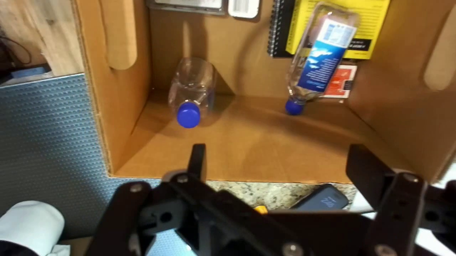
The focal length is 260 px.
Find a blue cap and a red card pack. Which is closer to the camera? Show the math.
Blue cap: pixel (188, 116), depth ≈ 33.5 cm
Red card pack: pixel (340, 83), depth ≈ 48.3 cm
Comparison: 33.5 < 48.3
Closer: blue cap
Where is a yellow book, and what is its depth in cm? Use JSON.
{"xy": [371, 21], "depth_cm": 41.3}
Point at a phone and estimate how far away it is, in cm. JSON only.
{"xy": [322, 199], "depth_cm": 51.0}
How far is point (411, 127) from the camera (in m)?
0.35
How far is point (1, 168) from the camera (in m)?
1.67
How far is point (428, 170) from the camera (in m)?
0.32
